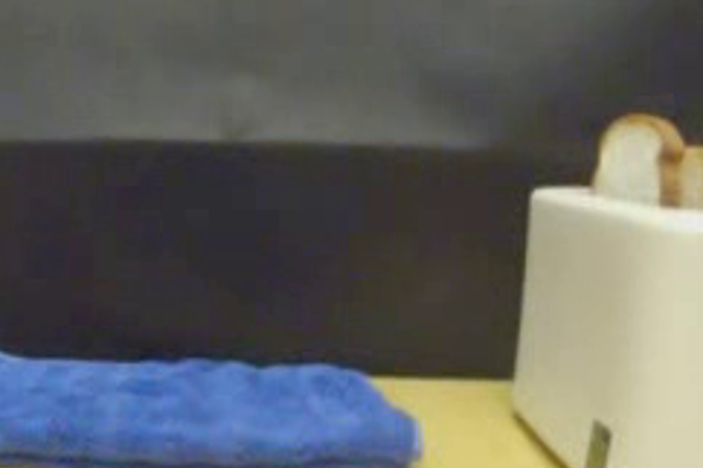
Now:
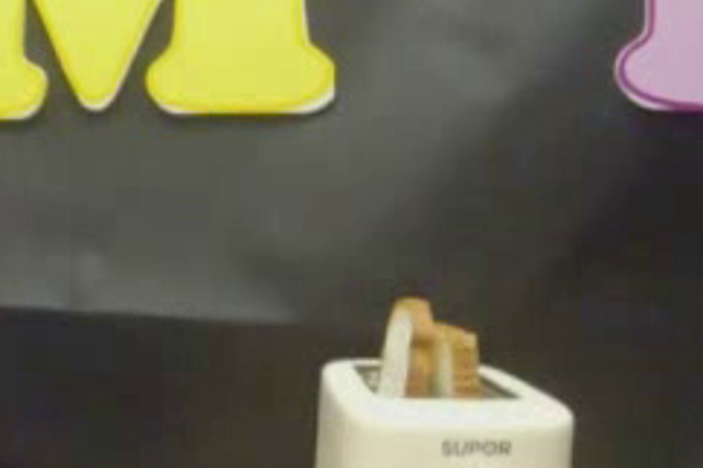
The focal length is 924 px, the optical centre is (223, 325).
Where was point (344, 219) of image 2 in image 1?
[534, 41]
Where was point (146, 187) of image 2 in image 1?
[307, 8]
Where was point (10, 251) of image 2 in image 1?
[149, 84]
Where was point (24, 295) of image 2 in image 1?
[169, 132]
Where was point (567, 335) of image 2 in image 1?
out of view
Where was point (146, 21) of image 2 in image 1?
out of view
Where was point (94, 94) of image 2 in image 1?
out of view
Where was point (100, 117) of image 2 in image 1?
out of view
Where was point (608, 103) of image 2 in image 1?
out of view
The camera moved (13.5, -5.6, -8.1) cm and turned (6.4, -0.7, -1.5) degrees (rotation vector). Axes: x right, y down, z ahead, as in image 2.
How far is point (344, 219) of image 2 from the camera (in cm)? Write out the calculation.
Same point in image 1: (534, 41)
Lens distortion: too large to triangulate
Estimated depth ≈ 68.4 cm
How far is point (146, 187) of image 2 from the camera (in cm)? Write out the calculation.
Same point in image 1: (307, 8)
Lens distortion: too large to triangulate
Estimated depth ≈ 72.2 cm
